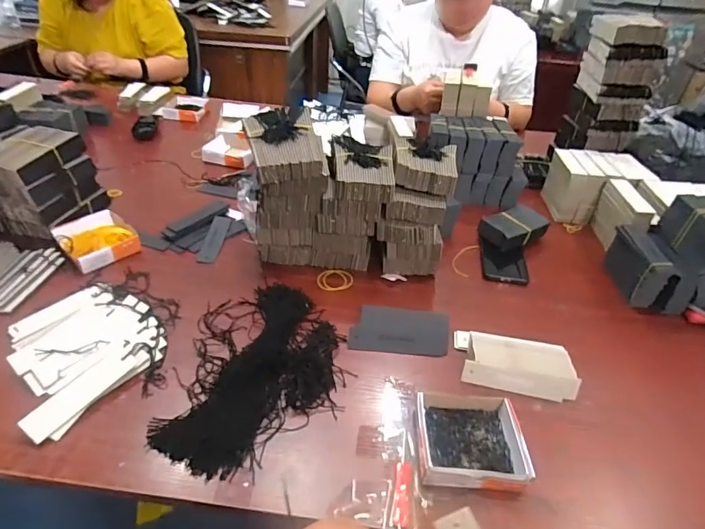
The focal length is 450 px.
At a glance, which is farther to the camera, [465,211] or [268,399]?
[465,211]

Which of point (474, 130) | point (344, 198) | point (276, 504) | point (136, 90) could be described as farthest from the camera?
point (136, 90)

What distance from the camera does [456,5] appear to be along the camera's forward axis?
124.0 centimetres

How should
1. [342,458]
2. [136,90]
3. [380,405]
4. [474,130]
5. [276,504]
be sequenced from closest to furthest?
[276,504], [342,458], [380,405], [474,130], [136,90]

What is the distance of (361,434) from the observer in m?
0.520

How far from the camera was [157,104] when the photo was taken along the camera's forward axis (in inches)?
49.77

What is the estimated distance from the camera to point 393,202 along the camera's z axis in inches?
26.80

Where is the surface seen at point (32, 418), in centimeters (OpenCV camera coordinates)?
(-34.7, 16.6, 48.7)

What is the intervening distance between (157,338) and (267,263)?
0.220 meters

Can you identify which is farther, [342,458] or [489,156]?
[489,156]

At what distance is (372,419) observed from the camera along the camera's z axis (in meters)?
0.535

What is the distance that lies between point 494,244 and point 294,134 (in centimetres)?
41.0

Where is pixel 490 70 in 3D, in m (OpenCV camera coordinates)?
(0.404, -0.571, 1.322)

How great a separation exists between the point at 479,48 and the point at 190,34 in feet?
4.221

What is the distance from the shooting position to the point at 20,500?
103.5cm

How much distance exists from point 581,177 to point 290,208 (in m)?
0.587

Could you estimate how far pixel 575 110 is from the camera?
3.411ft

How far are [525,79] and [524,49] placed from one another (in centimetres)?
8.2

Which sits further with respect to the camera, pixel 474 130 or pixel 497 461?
pixel 474 130

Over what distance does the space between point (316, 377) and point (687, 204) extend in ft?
2.136

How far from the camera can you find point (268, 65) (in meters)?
2.091

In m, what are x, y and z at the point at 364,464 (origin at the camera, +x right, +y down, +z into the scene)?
(0.013, 0.218, 0.490)

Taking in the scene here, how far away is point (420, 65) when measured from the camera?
134.8 centimetres
